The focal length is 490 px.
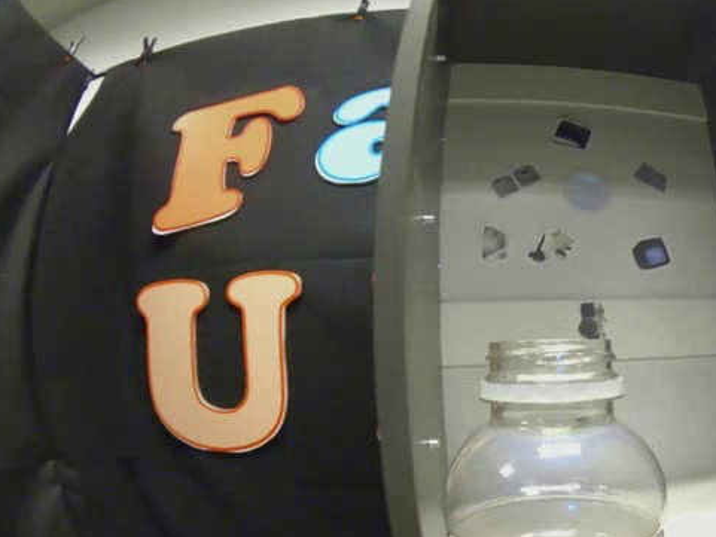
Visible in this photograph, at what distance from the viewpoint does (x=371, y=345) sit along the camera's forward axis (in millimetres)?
698

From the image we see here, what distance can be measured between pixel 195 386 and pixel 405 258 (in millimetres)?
638

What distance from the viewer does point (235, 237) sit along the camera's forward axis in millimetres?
807

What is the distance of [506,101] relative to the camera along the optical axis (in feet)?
1.906

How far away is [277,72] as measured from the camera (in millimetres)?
906

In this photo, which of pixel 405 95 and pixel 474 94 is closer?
pixel 405 95

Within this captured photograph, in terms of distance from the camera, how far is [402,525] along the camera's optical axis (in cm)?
20.6

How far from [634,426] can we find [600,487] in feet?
1.435

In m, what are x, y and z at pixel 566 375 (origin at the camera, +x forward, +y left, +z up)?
(0.106, -0.050, -0.029)

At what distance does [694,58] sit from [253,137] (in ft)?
2.372

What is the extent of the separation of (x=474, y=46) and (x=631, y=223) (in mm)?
331

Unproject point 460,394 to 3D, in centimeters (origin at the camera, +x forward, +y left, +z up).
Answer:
(48.7, -10.6, -15.2)

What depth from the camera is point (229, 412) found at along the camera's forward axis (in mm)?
728

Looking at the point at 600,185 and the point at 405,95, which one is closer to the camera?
the point at 405,95

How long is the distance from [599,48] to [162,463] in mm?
976

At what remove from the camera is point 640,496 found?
90mm

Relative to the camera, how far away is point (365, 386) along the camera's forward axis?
68.5cm

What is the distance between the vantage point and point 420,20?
10.85 inches

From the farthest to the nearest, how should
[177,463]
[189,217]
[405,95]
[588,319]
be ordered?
[189,217] → [177,463] → [588,319] → [405,95]

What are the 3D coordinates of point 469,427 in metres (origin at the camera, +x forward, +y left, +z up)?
(0.477, -0.113, -0.192)

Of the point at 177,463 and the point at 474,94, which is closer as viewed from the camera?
the point at 474,94

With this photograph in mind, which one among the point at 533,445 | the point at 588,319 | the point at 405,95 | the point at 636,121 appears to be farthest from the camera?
the point at 636,121

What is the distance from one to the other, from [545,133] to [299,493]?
67.7cm
